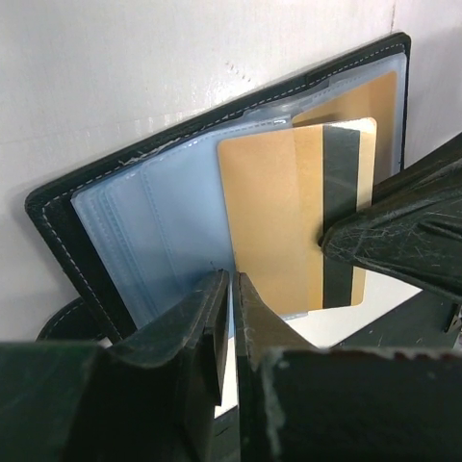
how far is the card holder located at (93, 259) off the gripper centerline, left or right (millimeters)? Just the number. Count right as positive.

-40

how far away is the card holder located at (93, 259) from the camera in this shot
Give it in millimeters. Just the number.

116

